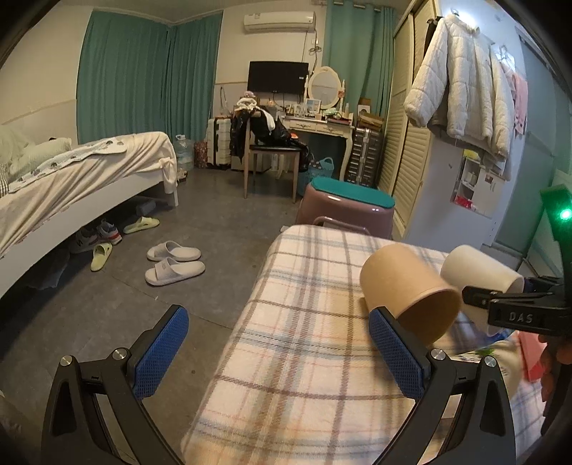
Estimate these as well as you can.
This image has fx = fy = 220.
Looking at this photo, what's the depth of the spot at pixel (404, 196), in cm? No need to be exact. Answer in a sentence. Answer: The camera sees the spot at pixel (404, 196) at a depth of 142 cm.
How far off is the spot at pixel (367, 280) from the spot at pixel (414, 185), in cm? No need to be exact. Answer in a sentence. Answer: As the crow flies, the spot at pixel (414, 185) to the spot at pixel (367, 280) is 136 cm.
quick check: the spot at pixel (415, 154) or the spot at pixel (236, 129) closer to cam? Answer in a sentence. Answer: From the camera's viewpoint, the closer of the spot at pixel (415, 154) and the spot at pixel (236, 129) is the spot at pixel (415, 154).
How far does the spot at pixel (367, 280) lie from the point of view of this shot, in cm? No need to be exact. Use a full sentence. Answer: The distance from the camera to the spot at pixel (367, 280) comes out to 21 cm.
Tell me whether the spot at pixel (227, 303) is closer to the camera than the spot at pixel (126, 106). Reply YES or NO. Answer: YES.
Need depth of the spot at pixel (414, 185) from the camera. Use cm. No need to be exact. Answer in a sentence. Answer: The z-distance from the camera to the spot at pixel (414, 185) is 121 cm.
